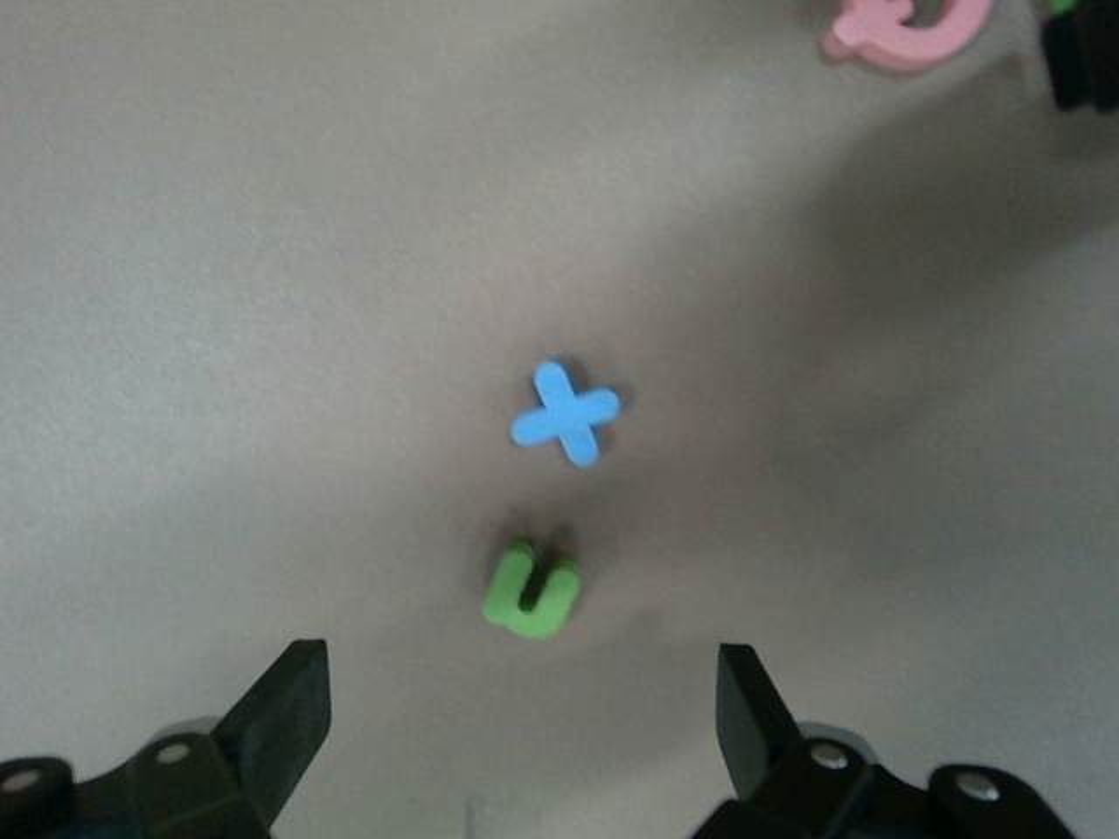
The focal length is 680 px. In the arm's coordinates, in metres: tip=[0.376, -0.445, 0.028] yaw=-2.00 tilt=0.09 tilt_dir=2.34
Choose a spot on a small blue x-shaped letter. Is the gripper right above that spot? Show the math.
Small blue x-shaped letter: pixel (569, 418)
Spot straight below the gripper: (532, 626)
Gap right in the image ≈ 0.012 m
Gap up in the image ≈ 0.060 m
Image right, in the arm's axes = (cos(yaw), sin(yaw)) = (cos(-2.00), sin(-2.00)) = (-0.416, -0.909)
Image up, in the arm's axes = (-sin(yaw), cos(yaw)) = (0.909, -0.416)
Move = gap right × image right + gap up × image up = 0.012 × (-0.416, -0.909) + 0.060 × (0.909, -0.416) = (0.050, -0.036) m
Goal = tip + move = (0.376, -0.445) + (0.050, -0.036) = (0.426, -0.481) m
Distance to move = √(0.050² + (-0.036)²) = 0.062 m
Lined up (within 0.02 m)? 0.062 ≥ 0.02, so no
